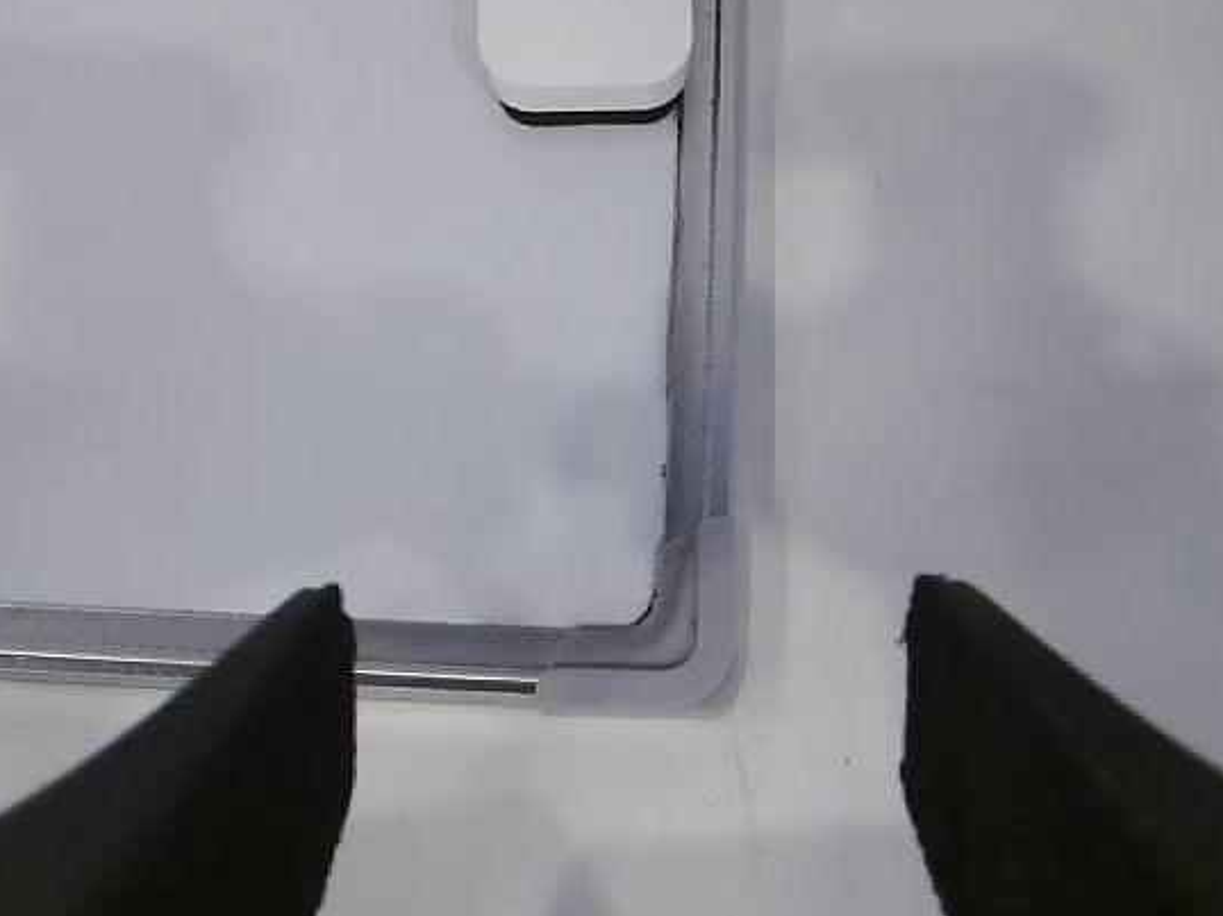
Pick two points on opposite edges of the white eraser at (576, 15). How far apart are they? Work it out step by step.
True size ≈ 6.3 cm
Opposite edges: (478, 15), (692, 15)
Size in the image = 692 - 478 = 214 px
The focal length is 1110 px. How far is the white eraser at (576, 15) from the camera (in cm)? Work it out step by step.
Depth = focal length × true size / size in the image = 1110 × 6.3 / 214 = 32.7 cm
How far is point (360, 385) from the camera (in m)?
0.311
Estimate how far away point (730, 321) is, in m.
0.318
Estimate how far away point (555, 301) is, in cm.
31.9
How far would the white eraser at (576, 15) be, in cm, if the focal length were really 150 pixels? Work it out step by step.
Depth = focal length × true size / size in the image = 150 × 6.3 / 214 = 4.4 cm
